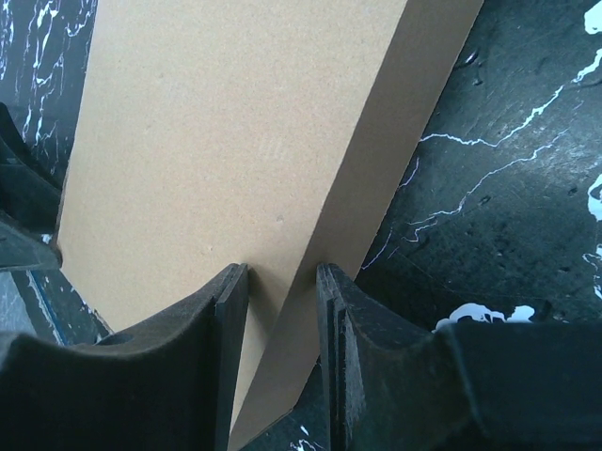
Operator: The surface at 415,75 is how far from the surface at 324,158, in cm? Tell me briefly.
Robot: About 4.7 centimeters apart.
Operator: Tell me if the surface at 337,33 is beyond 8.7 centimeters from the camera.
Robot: Yes.
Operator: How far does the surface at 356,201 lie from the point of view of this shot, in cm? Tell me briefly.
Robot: About 14.8 centimeters.
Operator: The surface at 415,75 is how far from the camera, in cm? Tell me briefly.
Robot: Its depth is about 13.6 centimeters.
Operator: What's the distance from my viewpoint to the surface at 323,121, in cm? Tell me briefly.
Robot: Roughly 12.7 centimeters.
